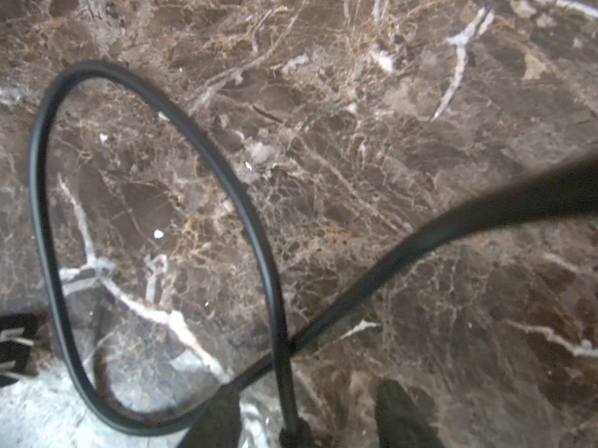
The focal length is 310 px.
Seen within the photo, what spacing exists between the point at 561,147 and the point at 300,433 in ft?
0.58

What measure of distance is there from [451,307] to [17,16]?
0.862 ft

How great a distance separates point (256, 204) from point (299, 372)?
0.07 metres

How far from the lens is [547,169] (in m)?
0.15

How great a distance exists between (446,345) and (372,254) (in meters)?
0.05

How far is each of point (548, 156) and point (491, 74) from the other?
0.161 feet

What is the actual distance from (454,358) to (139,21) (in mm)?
223

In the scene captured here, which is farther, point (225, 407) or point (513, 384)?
point (513, 384)

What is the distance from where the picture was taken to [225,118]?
159mm

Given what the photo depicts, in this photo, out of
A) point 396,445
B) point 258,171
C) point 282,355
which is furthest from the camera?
point 258,171

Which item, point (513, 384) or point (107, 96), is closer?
point (513, 384)

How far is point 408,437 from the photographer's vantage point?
71mm

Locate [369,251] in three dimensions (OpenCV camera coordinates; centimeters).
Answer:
(3.4, 1.2, 14.7)

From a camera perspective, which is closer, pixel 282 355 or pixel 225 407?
pixel 225 407

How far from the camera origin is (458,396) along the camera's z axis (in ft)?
0.44

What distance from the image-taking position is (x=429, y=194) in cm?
15.1

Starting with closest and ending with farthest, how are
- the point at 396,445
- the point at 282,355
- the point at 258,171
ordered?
1. the point at 396,445
2. the point at 282,355
3. the point at 258,171

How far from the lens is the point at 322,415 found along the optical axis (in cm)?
13.5

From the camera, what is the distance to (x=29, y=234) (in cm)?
15.0

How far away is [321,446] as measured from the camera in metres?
0.13

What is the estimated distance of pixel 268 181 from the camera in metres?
0.15

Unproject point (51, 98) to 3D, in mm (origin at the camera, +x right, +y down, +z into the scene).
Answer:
(-124, -59, 159)

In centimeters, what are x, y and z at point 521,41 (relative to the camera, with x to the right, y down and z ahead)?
(12.1, -9.3, 16.6)
